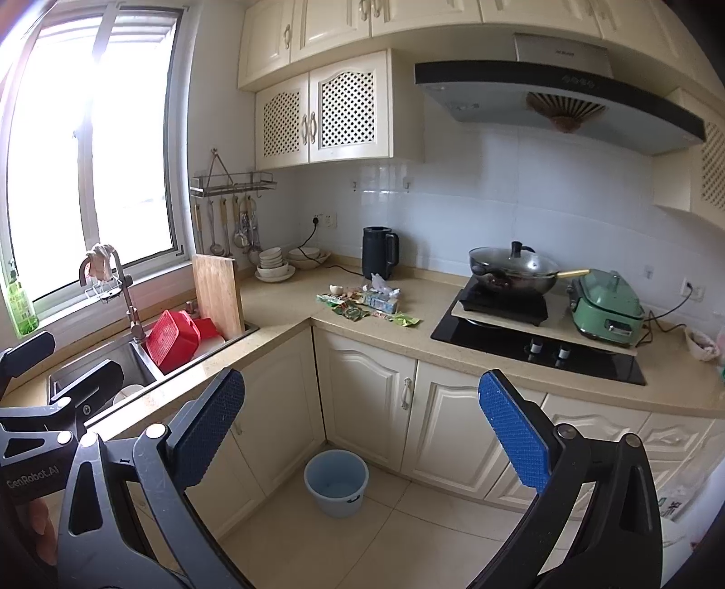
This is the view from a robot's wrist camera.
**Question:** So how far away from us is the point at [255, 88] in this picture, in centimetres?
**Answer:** It's 103.3 cm away.

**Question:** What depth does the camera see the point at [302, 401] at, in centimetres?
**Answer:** 103.3 cm or so.

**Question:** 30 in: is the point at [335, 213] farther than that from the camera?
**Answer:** Yes

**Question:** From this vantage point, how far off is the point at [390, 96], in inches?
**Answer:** Around 30.8 in.

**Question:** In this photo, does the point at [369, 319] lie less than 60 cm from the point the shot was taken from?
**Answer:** No

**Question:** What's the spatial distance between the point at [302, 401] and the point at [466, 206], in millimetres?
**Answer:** ~1065 mm

